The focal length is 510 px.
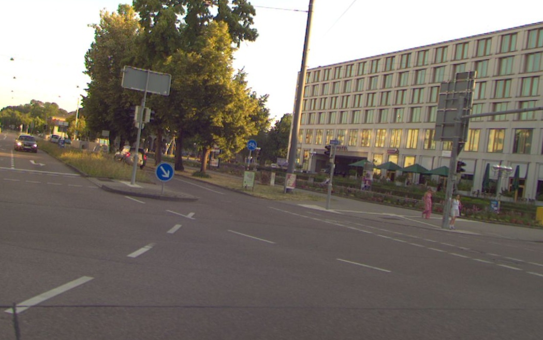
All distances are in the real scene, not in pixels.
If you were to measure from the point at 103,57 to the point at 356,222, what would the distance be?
50.0m

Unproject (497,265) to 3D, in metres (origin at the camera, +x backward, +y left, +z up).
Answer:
(-12.04, -5.02, -2.04)

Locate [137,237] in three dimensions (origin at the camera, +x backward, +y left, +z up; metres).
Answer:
(-8.71, 2.33, -1.12)

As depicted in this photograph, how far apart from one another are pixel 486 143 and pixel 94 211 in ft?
225

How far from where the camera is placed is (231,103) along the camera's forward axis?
33.5 metres

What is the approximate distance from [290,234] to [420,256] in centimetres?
293

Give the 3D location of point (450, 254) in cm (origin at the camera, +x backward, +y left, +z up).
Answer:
(-1299, -433, -198)

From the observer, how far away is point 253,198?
83.4 ft

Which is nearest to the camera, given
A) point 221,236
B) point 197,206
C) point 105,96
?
point 221,236

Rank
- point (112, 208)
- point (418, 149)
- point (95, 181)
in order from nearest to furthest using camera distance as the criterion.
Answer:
point (112, 208), point (95, 181), point (418, 149)

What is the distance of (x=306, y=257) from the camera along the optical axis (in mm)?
8965

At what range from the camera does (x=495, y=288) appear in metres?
8.69

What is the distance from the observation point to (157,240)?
8.63m

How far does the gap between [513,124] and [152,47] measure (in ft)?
156

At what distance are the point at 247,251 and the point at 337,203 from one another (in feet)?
70.1

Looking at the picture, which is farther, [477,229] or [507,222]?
[507,222]

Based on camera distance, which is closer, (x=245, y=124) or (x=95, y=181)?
(x=95, y=181)

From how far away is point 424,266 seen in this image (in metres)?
10.1

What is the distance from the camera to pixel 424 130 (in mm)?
81410

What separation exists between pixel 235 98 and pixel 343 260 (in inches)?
1040

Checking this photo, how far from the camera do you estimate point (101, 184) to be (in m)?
19.3

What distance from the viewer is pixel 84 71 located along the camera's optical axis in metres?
73.2

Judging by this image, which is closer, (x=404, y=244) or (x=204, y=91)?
(x=404, y=244)
